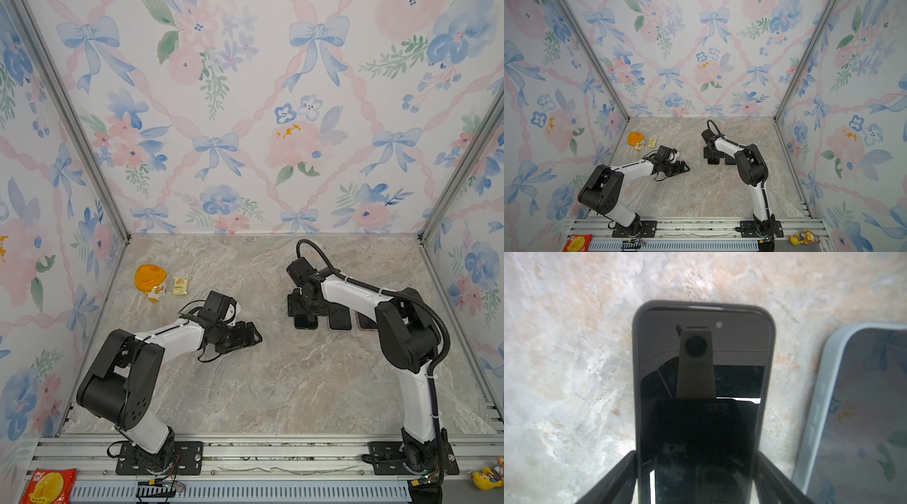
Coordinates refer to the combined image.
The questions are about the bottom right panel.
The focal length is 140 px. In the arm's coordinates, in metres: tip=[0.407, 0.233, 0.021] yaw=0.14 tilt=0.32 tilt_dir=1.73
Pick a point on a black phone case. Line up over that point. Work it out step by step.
Black phone case: at (700, 382)
Going straight down, the gripper lands at: (693, 459)
Error right in the image ≈ 0.005 m
Error up in the image ≈ 0.050 m
Image right, in the arm's axes = (cos(yaw), sin(yaw)) = (cos(0.14), sin(0.14)) = (0.990, 0.140)
Image up, in the arm's axes = (-sin(yaw), cos(yaw)) = (-0.140, 0.990)
Move = error right × image right + error up × image up = 0.005 × (0.990, 0.140) + 0.050 × (-0.140, 0.990) = (-0.002, 0.050) m
New position = tip + move = (0.407, 0.233) + (-0.002, 0.050) = (0.405, 0.283) m
Length of the move = √((-0.002)² + 0.050²) = 0.050 m
Lined up to begin with (within 0.02 m)? 0.050 ≥ 0.02, so no
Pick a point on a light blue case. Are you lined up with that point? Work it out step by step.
Light blue case: at (853, 415)
Going straight down, the gripper lands at: (693, 459)
Error right in the image ≈ 0.106 m
Error up in the image ≈ 0.027 m
Image right, in the arm's axes = (cos(yaw), sin(yaw)) = (cos(0.14), sin(0.14)) = (0.990, 0.140)
Image up, in the arm's axes = (-sin(yaw), cos(yaw)) = (-0.140, 0.990)
Move = error right × image right + error up × image up = 0.106 × (0.990, 0.140) + 0.027 × (-0.140, 0.990) = (0.101, 0.042) m
New position = tip + move = (0.407, 0.233) + (0.101, 0.042) = (0.508, 0.275) m
Length of the move = √(0.101² + 0.042²) = 0.109 m
Lined up (within 0.02 m)? 0.109 ≥ 0.02, so no
